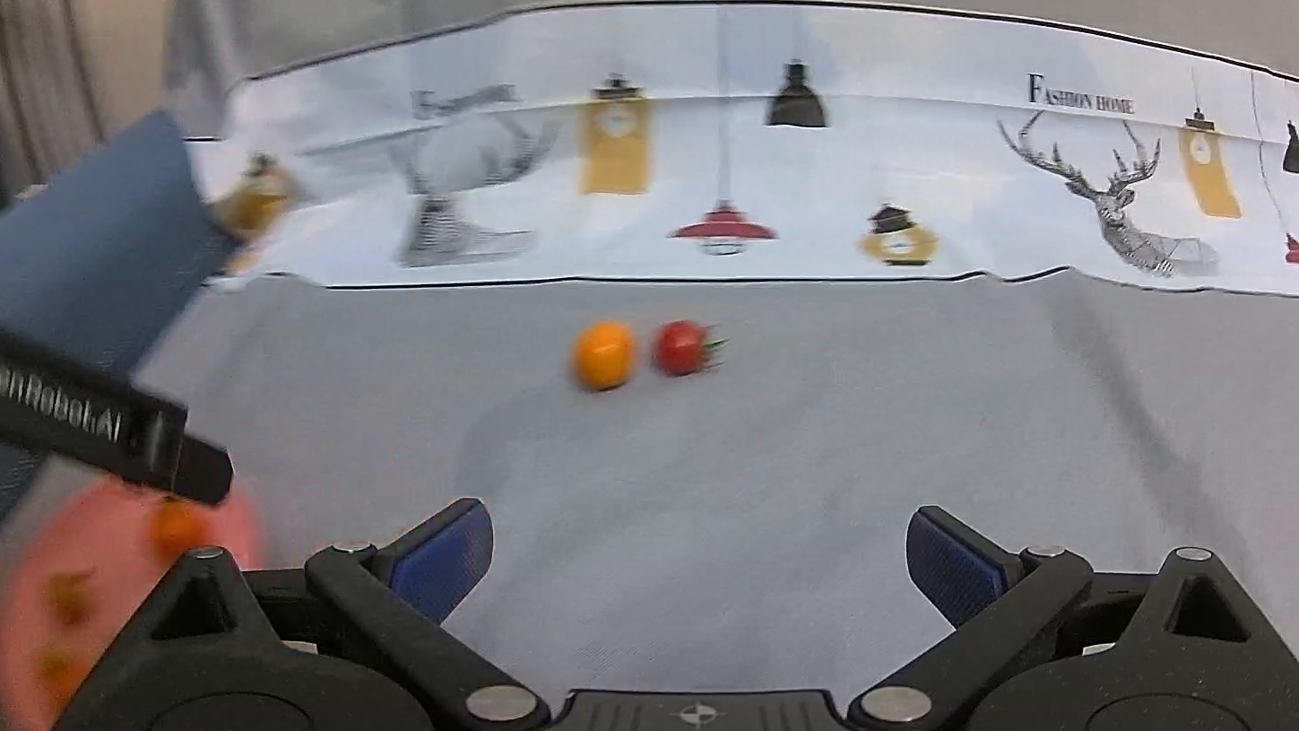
The width of the orange fruit at [605, 347] is 3.6 centimeters.
The tomato at [679, 352] has a width of 3.6 centimeters.
Relative to the camera, the orange fruit at [605, 347] sits at a depth of 38.1 centimeters.
